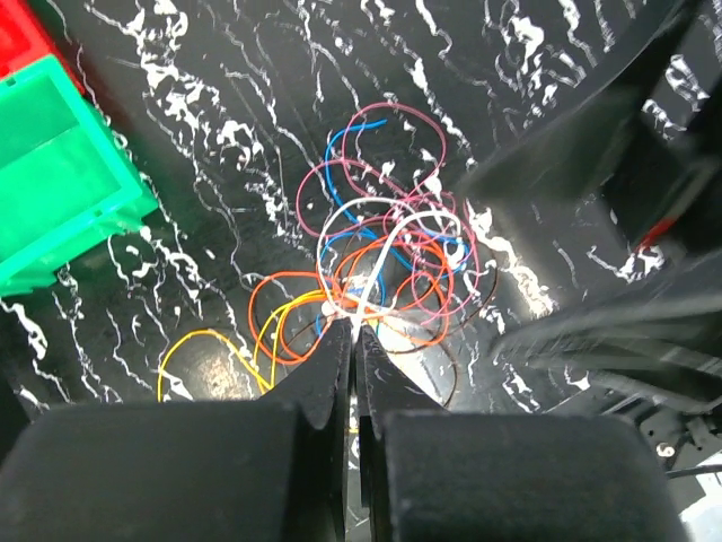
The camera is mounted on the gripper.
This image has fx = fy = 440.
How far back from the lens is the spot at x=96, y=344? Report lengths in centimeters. 39.1 centimeters
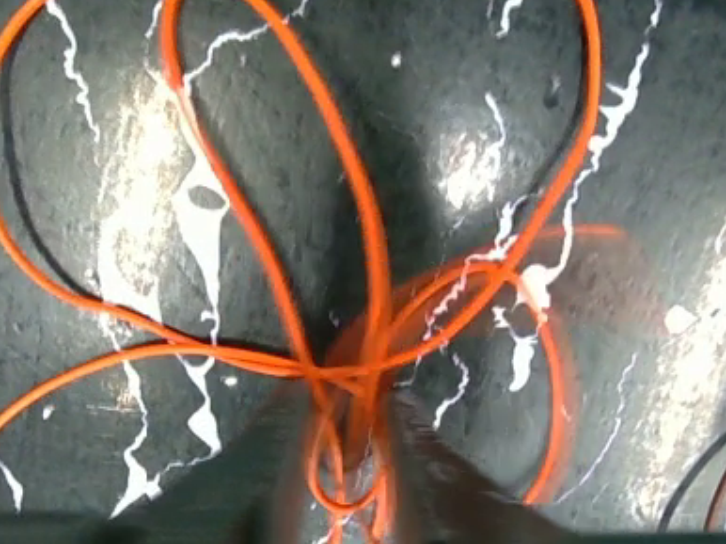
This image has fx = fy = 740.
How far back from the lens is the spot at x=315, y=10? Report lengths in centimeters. 13.3 centimeters
